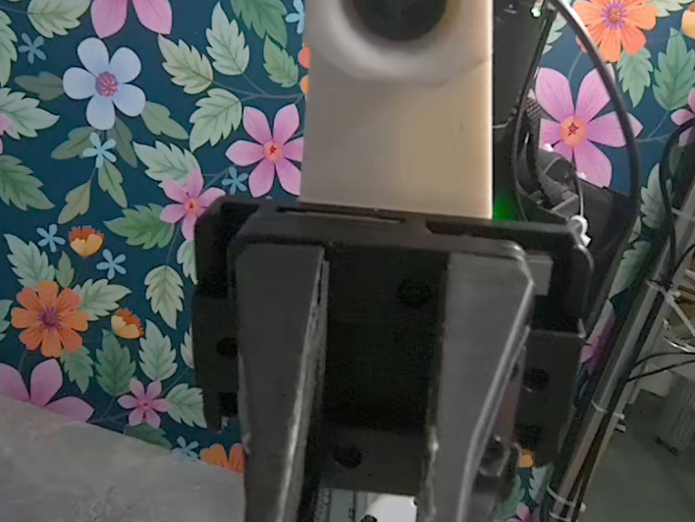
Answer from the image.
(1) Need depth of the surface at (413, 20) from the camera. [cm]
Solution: about 13 centimeters
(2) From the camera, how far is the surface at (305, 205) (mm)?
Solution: about 189 millimeters
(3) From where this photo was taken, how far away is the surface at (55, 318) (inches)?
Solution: about 31 inches
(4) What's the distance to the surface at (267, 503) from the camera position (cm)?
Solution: about 13 centimeters
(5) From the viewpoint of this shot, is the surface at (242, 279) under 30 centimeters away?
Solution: yes
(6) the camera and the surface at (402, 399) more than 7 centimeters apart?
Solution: yes
